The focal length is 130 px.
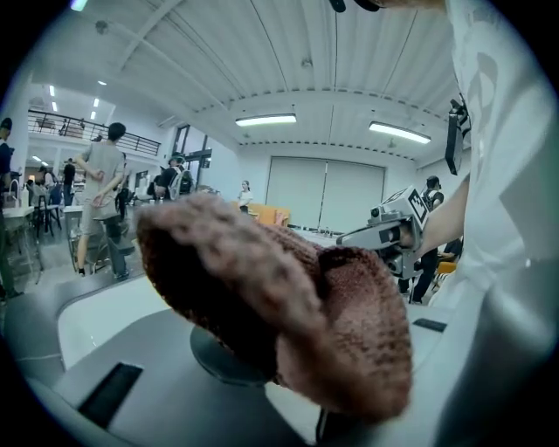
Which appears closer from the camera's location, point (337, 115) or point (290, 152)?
point (337, 115)

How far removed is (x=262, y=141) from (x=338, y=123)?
234.7cm

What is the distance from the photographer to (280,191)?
160.67 inches

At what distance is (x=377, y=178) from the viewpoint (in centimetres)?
323.5

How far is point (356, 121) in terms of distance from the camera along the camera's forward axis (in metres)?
2.027

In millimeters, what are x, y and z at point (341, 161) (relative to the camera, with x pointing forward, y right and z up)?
(3463, 1722, 1810)

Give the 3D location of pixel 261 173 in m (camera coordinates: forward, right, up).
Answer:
(4.062, -0.655, 1.599)

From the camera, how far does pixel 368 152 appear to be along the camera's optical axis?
309.5cm

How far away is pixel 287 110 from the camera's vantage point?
211.1cm

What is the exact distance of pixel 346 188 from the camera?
354.1cm

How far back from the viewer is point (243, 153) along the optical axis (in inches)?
162.12

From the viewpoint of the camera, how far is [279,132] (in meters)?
3.046

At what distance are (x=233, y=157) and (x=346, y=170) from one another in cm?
373.5

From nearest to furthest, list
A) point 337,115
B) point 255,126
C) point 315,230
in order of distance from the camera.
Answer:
1. point 337,115
2. point 255,126
3. point 315,230

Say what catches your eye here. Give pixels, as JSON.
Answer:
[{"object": "cloth", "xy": [280, 297]}]

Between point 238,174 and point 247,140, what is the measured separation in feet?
3.825

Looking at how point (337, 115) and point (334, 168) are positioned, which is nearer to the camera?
point (337, 115)

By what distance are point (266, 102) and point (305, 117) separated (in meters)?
0.833
